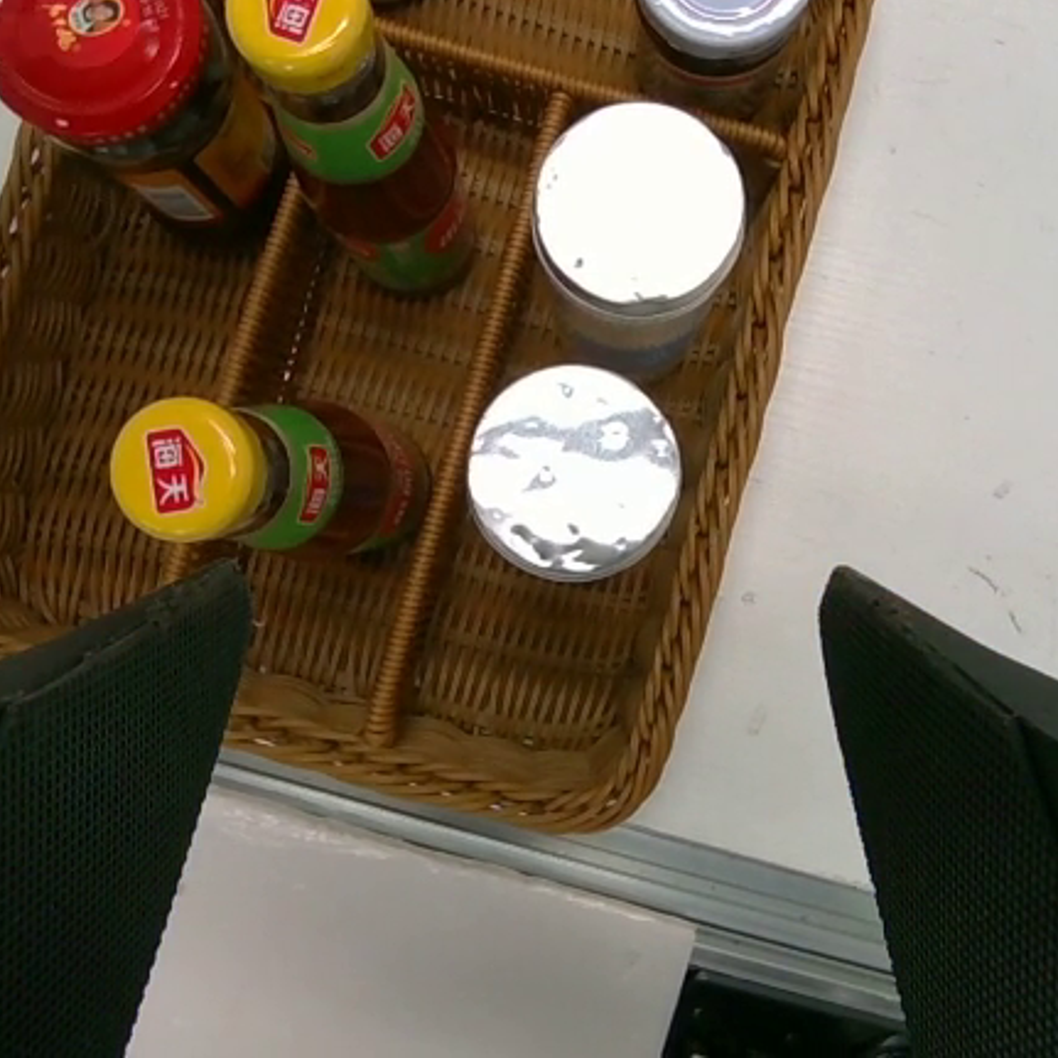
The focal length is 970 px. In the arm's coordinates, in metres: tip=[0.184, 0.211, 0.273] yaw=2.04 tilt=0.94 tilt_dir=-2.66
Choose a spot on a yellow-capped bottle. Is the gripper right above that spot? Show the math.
Yellow-capped bottle: at (317, 479)
Where the gripper would land: (554, 567)
Error right in the image ≈ -0.065 m
Error up in the image ≈ 0.023 m
Image right, in the arm's axes = (cos(yaw), sin(yaw)) = (cos(2.04), sin(2.04)) = (-0.452, 0.892)
Image up, in the arm's axes = (-sin(yaw), cos(yaw)) = (-0.892, -0.452)
Move = error right × image right + error up × image up = -0.065 × (-0.452, 0.892) + 0.023 × (-0.892, -0.452) = (0.009, -0.068) m
Goal = tip + move = (0.184, 0.211) + (0.009, -0.068) = (0.193, 0.143) m
Distance to move = √(0.009² + (-0.068)²) = 0.069 m
Lined up (within 0.02 m)? 0.069 ≥ 0.02, so no
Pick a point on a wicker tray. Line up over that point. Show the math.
Wicker tray: at (438, 676)
Where the gripper would land: (554, 567)
Error right in the image ≈ -0.053 m
Error up in the image ≈ -0.051 m
Image right, in the arm's axes = (cos(yaw), sin(yaw)) = (cos(2.04), sin(2.04)) = (-0.452, 0.892)
Image up, in the arm's axes = (-sin(yaw), cos(yaw)) = (-0.892, -0.452)
Move = error right × image right + error up × image up = -0.053 × (-0.452, 0.892) + (-0.051) × (-0.892, -0.452) = (0.069, -0.024) m
Goal = tip + move = (0.184, 0.211) + (0.069, -0.024) = (0.253, 0.187) m
Distance to move = √(0.069² + (-0.024)²) = 0.073 m
Lined up already (within 0.02 m)? 0.073 ≥ 0.02, so no
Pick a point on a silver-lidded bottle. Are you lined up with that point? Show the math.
Silver-lidded bottle: at (575, 462)
Where the gripper would land: (554, 567)
Error right in the image ≈ 0.006 m
Error up in the image ≈ 0.027 m
Image right, in the arm's axes = (cos(yaw), sin(yaw)) = (cos(2.04), sin(2.04)) = (-0.452, 0.892)
Image up, in the arm's axes = (-sin(yaw), cos(yaw)) = (-0.892, -0.452)
Move = error right × image right + error up × image up = 0.006 × (-0.452, 0.892) + 0.027 × (-0.892, -0.452) = (-0.027, -0.007) m
Goal = tip + move = (0.184, 0.211) + (-0.027, -0.007) = (0.157, 0.204) m
Distance to move = √((-0.027)² + (-0.007)²) = 0.028 m
Lined up (within 0.02 m)? 0.028 ≥ 0.02, so no
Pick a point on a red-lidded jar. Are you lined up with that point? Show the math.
Red-lidded jar: at (94, 38)
Where the gripper would land: (554, 567)
Error right in the image ≈ -0.133 m
Error up in the image ≈ 0.151 m
Image right, in the arm's axes = (cos(yaw), sin(yaw)) = (cos(2.04), sin(2.04)) = (-0.452, 0.892)
Image up, in the arm's axes = (-sin(yaw), cos(yaw)) = (-0.892, -0.452)
Move = error right × image right + error up × image up = -0.133 × (-0.452, 0.892) + 0.151 × (-0.892, -0.452) = (-0.075, -0.187) m
Goal = tip + move = (0.184, 0.211) + (-0.075, -0.187) = (0.109, 0.024) m
Distance to move = √((-0.075)² + (-0.187)²) = 0.201 m
Lined up (within 0.02 m)? 0.201 ≥ 0.02, so no
